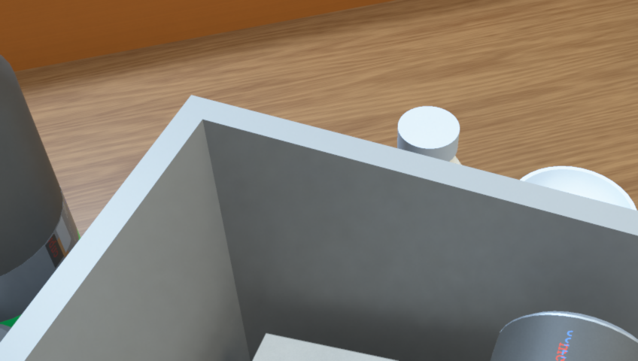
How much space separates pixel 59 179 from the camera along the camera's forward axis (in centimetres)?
65.6

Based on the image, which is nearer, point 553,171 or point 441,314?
point 441,314

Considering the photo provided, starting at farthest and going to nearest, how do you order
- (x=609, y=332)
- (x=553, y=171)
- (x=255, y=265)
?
(x=553, y=171)
(x=255, y=265)
(x=609, y=332)

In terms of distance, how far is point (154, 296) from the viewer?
1.220 ft

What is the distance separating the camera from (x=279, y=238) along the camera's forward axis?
1.353ft

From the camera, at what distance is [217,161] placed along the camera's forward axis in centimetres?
38.8

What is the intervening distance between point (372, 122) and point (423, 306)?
11.82 inches

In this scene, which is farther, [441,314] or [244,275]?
[244,275]

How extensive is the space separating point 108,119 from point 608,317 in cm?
47.0

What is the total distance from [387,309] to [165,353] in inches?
4.37

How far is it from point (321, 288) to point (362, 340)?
43 millimetres

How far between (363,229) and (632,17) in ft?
1.63

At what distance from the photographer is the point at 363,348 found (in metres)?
0.46

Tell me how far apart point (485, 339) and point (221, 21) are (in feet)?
1.50

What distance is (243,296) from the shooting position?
0.47 meters

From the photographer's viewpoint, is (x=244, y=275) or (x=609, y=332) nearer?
(x=609, y=332)

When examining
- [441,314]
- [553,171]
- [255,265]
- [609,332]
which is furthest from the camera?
[553,171]

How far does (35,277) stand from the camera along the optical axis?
41.4cm

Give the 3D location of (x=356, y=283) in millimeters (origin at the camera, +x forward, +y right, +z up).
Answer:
(413, 19, -51)

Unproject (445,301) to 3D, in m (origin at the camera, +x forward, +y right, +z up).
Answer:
(0.394, 0.059, -0.057)

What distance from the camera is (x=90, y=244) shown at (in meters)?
0.32

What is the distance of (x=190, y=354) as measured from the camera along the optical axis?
1.404 ft

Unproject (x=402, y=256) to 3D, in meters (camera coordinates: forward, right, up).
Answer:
(0.383, 0.038, -0.035)
